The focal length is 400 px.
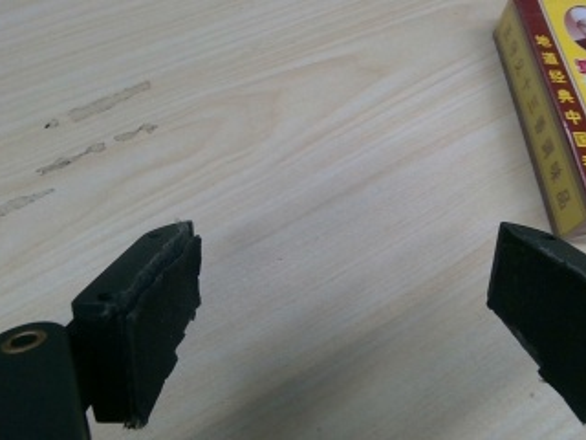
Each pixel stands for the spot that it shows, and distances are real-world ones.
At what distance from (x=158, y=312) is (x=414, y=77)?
168mm

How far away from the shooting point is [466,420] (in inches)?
4.88

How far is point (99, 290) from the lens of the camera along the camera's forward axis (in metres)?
0.068

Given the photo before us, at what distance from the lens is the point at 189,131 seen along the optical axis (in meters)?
0.182

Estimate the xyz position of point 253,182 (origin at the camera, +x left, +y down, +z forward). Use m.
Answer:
(0.016, -0.016, 0.169)

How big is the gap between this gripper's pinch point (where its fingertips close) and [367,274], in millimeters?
39

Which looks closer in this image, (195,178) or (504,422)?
(504,422)

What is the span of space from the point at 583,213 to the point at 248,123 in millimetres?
137

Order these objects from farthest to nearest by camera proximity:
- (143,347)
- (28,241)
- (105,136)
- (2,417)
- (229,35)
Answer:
(229,35), (105,136), (28,241), (143,347), (2,417)

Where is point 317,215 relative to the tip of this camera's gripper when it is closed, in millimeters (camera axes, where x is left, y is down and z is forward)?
(4, -9, 47)

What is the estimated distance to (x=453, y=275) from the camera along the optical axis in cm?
14.6

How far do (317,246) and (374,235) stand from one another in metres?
0.023

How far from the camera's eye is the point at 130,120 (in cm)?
18.6

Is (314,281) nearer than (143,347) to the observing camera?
No

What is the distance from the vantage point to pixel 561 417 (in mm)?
123

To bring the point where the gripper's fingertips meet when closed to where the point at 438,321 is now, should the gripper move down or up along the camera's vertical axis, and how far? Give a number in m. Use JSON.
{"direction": "down", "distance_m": 0.029}

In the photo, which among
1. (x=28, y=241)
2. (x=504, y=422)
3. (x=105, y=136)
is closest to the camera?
(x=504, y=422)

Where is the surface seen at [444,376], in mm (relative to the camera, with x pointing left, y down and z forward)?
(-51, 52, 130)

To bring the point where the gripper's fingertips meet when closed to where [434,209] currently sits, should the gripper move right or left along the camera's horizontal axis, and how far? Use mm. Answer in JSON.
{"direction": "right", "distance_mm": 43}

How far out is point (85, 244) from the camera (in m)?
0.159

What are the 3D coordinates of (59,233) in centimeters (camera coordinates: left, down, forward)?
(9.3, 0.5, 16.1)

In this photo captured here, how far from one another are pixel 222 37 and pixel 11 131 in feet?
0.357

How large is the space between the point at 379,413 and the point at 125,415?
0.282 feet

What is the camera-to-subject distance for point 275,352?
13.7 cm

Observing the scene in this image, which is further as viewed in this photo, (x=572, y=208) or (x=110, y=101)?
(x=110, y=101)

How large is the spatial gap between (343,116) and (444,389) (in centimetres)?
12.0

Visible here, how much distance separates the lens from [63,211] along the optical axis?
16.6 centimetres
